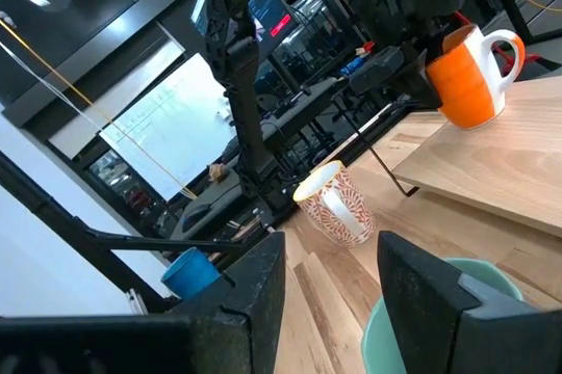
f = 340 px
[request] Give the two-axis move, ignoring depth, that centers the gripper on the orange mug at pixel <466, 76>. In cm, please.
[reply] right 17.5, up 4.1
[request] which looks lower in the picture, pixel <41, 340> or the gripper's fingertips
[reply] pixel <41, 340>
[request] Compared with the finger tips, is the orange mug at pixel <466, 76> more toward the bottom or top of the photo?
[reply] top
